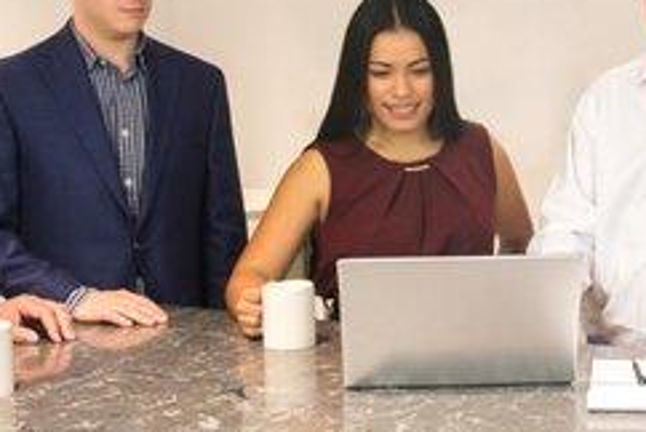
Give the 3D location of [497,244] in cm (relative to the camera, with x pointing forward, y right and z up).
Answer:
(296, 35, -6)

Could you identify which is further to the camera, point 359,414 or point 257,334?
point 257,334

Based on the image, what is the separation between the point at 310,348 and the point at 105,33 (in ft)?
2.93

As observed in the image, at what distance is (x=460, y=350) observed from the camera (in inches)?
73.9

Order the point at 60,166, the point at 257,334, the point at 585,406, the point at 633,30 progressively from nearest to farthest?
the point at 585,406 < the point at 257,334 < the point at 60,166 < the point at 633,30

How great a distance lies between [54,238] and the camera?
2766 mm

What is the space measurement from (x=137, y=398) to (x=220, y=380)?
0.13 meters

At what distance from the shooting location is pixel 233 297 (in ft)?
8.05

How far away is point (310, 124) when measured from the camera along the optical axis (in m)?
5.32

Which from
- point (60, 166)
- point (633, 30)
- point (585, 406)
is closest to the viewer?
point (585, 406)

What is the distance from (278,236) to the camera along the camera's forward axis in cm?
264

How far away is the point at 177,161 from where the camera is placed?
2.84 m

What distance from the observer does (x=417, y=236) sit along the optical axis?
265 centimetres

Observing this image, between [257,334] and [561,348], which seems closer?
[561,348]

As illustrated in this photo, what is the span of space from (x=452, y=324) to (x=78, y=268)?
111cm

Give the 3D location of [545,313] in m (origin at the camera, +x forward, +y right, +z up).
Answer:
(1.84, 0.28, -0.12)

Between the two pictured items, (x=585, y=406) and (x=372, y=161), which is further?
(x=372, y=161)

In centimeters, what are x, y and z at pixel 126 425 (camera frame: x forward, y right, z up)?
(178, -23, -25)

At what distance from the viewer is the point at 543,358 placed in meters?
1.88

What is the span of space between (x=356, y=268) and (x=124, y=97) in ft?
3.78

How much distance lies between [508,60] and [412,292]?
3128mm

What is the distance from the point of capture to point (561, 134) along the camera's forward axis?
478 centimetres

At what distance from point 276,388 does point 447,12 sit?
3176 mm
